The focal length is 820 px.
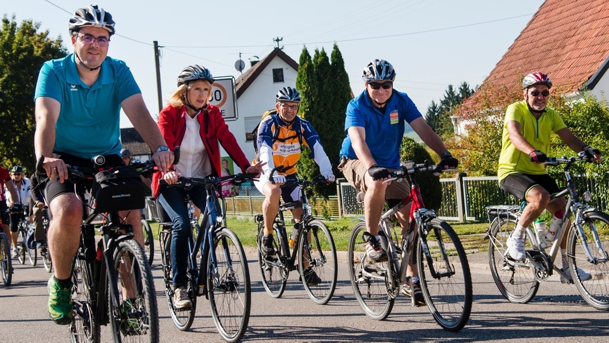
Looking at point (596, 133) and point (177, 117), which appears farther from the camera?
point (596, 133)

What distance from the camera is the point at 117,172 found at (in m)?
4.58

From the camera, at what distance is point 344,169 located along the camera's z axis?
7248mm

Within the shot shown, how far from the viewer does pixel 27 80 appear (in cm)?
4593

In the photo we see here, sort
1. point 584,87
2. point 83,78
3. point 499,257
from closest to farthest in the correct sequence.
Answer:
point 83,78 → point 499,257 → point 584,87

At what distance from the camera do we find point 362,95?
6.71 m

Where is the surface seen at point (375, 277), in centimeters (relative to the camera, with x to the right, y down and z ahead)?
(56, 84, 652)

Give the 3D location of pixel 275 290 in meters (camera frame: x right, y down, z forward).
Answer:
(-0.30, 1.21, 8.28)

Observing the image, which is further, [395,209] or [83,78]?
[395,209]

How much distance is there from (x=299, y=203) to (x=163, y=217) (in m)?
1.62

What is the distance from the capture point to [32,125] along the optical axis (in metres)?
45.2

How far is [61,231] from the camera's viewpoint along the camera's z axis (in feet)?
15.6

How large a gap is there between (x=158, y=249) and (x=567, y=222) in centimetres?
1146

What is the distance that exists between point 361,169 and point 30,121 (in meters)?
42.1

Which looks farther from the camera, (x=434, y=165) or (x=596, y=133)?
(x=596, y=133)

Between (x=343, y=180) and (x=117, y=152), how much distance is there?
64.6 ft

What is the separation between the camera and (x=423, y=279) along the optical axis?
5926 millimetres

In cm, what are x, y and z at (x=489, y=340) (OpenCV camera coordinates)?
(124, 113, 546)

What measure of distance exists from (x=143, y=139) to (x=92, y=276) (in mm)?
958

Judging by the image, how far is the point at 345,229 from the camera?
17173 mm

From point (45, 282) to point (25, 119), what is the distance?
36414mm

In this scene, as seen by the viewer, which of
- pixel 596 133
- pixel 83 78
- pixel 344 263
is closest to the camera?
pixel 83 78

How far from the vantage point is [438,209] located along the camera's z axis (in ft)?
58.2
